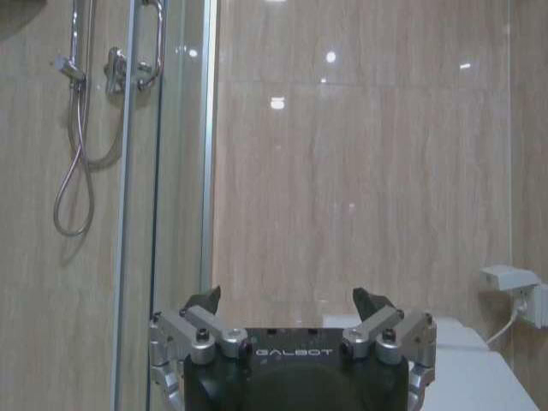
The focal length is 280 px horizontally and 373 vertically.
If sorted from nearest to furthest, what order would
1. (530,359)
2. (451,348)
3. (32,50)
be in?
1. (451,348)
2. (530,359)
3. (32,50)

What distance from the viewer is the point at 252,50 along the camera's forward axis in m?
1.000

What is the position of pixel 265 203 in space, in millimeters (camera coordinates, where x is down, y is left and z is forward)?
(-21, 42, 950)

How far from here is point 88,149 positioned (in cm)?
94.6

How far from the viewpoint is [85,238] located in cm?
95.5

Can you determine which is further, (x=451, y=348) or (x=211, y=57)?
(x=211, y=57)

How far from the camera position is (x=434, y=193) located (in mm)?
927

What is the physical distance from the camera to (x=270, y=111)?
97.5cm

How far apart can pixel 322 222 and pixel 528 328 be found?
66.5 centimetres

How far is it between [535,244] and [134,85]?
1.109 metres

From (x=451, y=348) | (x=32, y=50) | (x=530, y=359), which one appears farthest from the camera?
(x=32, y=50)

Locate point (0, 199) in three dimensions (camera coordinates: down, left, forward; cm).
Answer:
(-3.3, 94.4, 94.9)

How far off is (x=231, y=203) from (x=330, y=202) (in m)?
0.337

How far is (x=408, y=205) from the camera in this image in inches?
36.50

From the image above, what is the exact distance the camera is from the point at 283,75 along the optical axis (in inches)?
38.78

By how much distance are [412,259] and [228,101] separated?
749mm

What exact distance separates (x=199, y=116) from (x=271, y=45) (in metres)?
0.330

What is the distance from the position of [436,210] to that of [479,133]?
253mm

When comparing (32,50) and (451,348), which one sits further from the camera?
(32,50)

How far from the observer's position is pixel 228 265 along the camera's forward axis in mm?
943

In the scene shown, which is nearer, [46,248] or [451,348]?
[451,348]

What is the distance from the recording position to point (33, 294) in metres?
0.942

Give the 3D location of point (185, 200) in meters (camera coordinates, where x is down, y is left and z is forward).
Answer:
(-0.022, 0.245, 0.743)
